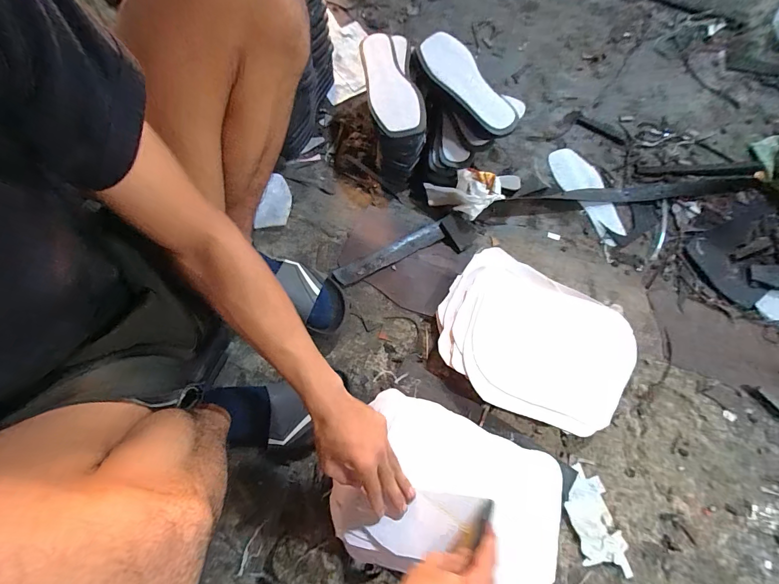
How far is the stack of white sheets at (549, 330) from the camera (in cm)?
58.6
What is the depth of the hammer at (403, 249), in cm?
66.1
